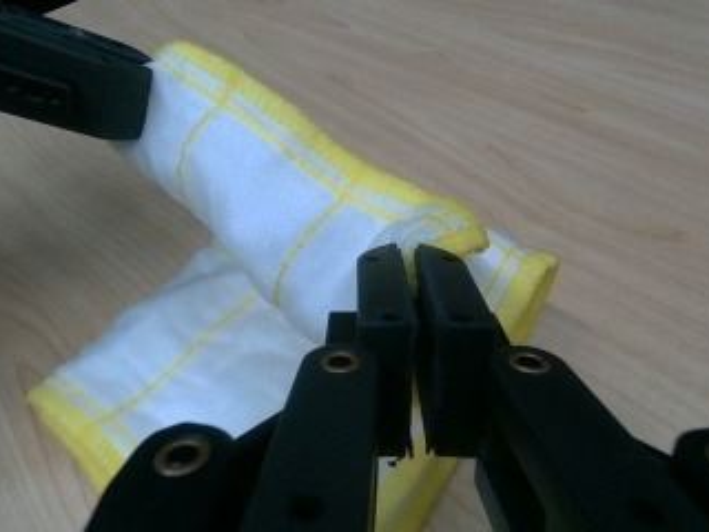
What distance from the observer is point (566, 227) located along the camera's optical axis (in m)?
0.21

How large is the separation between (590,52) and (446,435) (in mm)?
306

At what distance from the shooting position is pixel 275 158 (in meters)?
0.12

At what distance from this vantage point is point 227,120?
0.12 m

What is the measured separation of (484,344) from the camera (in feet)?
0.23

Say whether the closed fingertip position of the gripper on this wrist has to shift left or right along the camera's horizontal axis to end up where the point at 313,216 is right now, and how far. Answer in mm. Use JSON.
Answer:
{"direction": "left", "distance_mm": 19}

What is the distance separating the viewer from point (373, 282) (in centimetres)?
8.3

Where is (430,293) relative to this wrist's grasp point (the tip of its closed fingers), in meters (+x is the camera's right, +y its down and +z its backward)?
(0.003, -0.002, 0.032)

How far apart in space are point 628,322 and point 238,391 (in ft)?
0.47

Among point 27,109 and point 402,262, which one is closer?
point 402,262

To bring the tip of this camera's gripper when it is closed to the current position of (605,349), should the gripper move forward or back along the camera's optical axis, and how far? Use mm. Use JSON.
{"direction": "forward", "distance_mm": 63}

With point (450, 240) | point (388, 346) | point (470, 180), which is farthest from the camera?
point (470, 180)

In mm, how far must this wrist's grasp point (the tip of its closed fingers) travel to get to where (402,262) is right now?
23

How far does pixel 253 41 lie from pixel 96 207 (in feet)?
0.57

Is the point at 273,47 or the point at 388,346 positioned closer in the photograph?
the point at 388,346

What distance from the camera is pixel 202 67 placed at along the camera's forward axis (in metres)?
0.13

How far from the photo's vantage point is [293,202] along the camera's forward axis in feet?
0.36

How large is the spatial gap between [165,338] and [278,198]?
0.09 metres

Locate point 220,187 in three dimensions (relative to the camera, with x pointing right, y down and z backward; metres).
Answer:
(-0.032, -0.019, -0.115)

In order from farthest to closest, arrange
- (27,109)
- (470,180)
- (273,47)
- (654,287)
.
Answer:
1. (273,47)
2. (470,180)
3. (654,287)
4. (27,109)

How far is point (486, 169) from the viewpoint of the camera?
0.785ft

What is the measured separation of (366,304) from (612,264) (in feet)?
0.53

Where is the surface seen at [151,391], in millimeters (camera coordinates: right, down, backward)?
(-69, 43, -164)

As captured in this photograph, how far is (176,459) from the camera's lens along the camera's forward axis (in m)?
0.06

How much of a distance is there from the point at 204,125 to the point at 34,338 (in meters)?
0.14

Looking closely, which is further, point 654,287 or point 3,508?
point 654,287

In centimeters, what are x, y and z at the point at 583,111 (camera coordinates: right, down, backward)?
(12.6, -8.5, -26.2)
